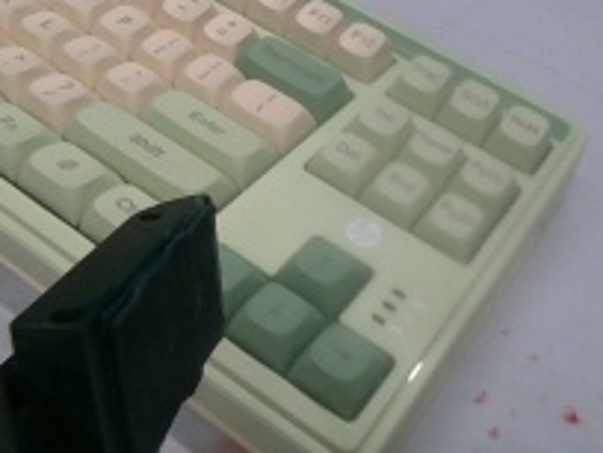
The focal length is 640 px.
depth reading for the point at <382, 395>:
15.3 cm
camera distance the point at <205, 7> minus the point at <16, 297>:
4.2 cm
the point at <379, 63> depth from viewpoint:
22.4 cm
